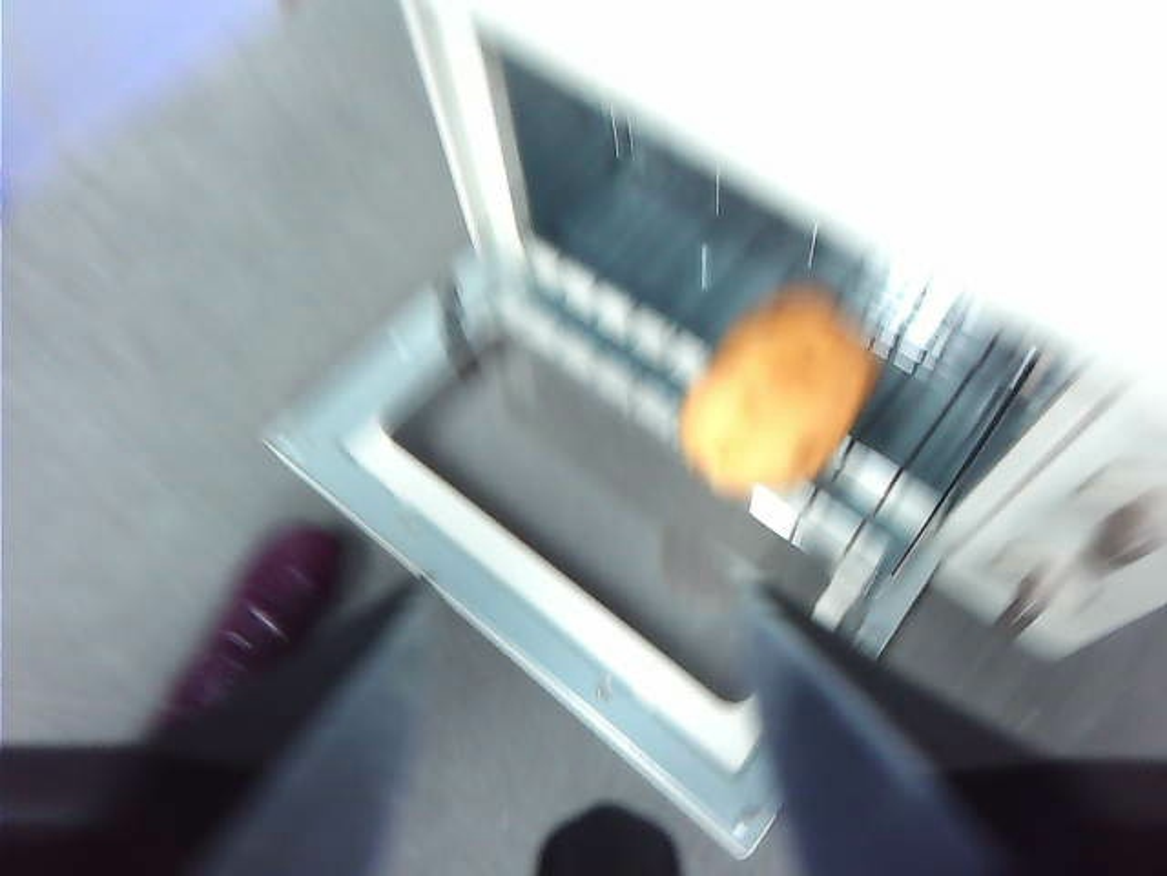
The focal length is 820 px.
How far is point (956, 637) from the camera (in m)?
0.409
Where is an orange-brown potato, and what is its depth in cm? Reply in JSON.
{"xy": [788, 382], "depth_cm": 32.6}
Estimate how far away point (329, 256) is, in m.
0.533
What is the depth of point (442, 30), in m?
0.358
